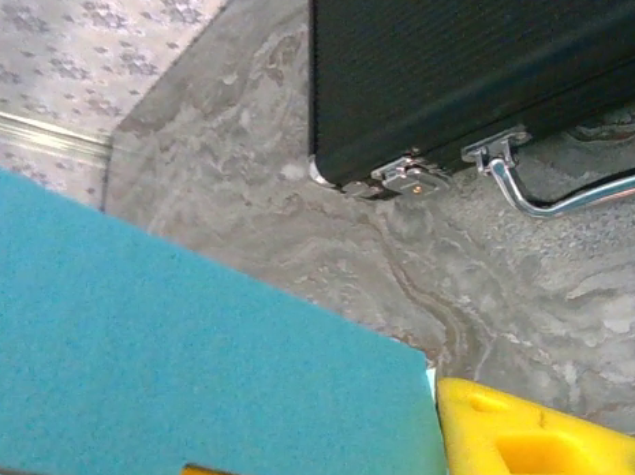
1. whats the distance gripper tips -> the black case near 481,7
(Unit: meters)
0.189 m.
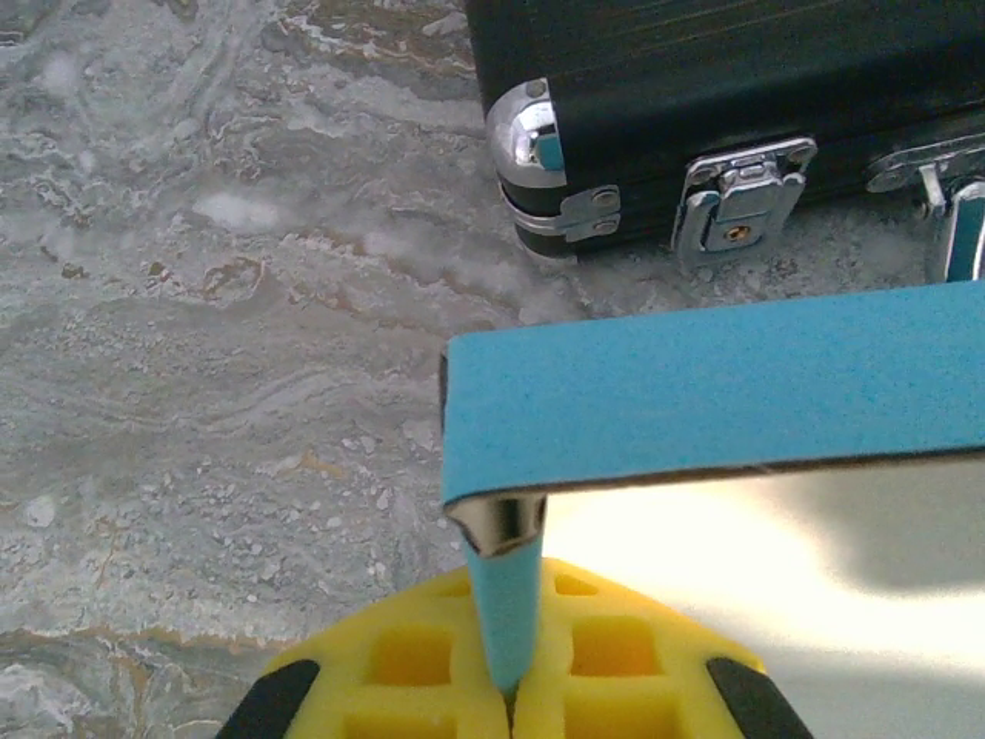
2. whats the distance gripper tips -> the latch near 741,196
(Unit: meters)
0.095 m.
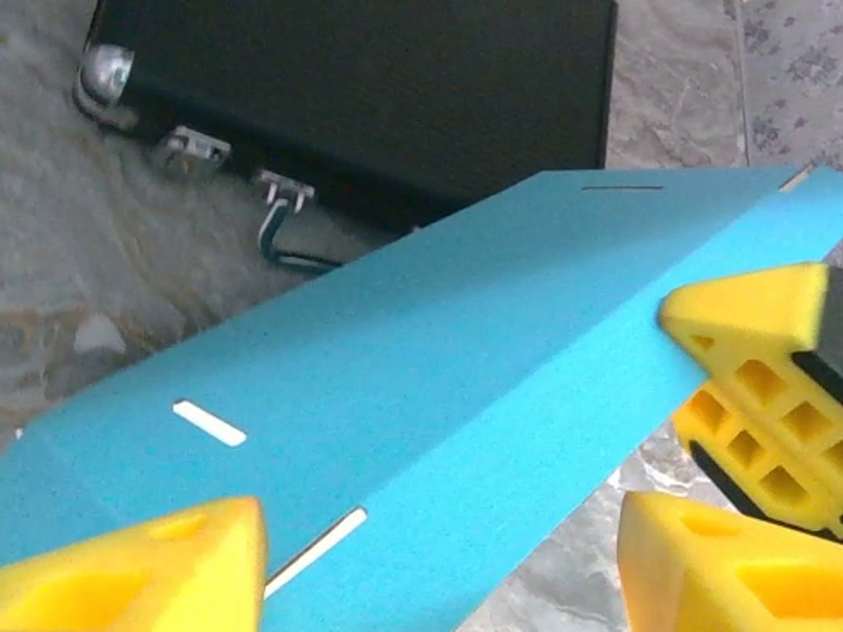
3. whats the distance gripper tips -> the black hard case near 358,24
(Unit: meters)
0.289 m.
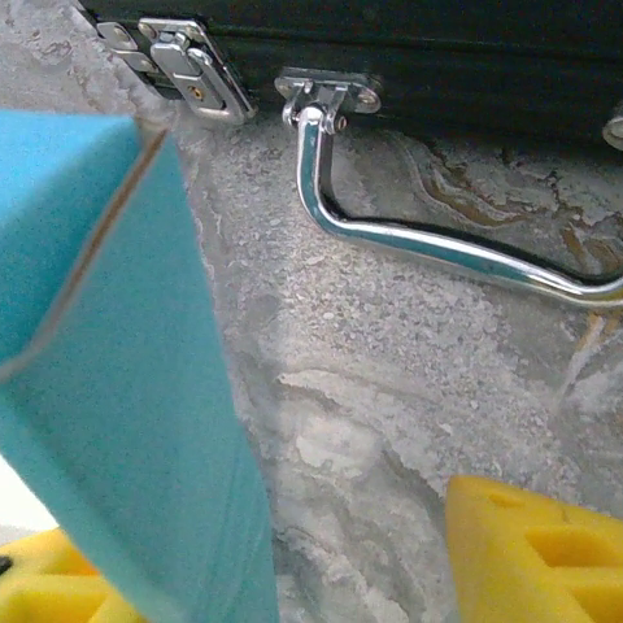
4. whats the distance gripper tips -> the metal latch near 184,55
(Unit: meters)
0.138 m.
